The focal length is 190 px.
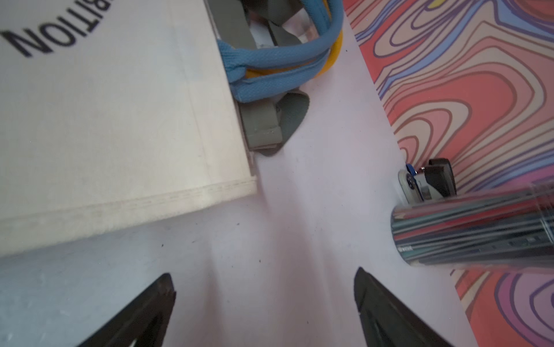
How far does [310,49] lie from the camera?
172mm

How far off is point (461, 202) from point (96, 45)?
1.209ft

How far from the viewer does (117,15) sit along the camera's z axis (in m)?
0.120

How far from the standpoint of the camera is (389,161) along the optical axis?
1.126 ft

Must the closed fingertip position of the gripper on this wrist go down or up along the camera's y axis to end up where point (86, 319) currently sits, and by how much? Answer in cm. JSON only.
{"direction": "down", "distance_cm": 2.7}

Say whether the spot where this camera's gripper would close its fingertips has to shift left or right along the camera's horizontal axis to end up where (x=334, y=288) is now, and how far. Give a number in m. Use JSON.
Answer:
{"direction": "right", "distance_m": 0.069}

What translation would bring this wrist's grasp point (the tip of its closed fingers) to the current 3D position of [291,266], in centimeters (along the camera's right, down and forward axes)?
(2.2, 3.2, 9.0)

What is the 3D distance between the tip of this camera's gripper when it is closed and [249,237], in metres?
0.079

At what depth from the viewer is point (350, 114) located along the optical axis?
319 mm

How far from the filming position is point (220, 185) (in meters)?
0.120

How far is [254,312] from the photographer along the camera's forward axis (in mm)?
157

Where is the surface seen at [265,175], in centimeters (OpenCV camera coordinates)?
(-0.3, 0.2, 19.9)

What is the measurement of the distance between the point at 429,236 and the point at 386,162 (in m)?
0.129

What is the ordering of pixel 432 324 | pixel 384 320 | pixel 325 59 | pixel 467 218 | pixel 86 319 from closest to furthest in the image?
1. pixel 384 320
2. pixel 86 319
3. pixel 325 59
4. pixel 467 218
5. pixel 432 324

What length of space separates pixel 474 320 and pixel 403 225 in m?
0.256

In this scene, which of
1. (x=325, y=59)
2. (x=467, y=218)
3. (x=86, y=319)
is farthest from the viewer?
(x=467, y=218)

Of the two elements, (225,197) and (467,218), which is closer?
(225,197)

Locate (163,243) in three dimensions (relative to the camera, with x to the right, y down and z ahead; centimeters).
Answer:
(-7.5, 4.7, 13.9)

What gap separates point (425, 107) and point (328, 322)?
15.42 inches

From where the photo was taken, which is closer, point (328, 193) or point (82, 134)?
point (82, 134)

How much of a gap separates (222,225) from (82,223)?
3.62 inches

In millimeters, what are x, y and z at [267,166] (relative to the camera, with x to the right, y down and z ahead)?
(-1, -6, 204)

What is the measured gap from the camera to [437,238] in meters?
0.240

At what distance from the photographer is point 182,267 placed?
0.141 meters

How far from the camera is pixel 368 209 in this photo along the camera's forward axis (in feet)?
0.893

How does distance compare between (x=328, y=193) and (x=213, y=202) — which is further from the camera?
(x=328, y=193)
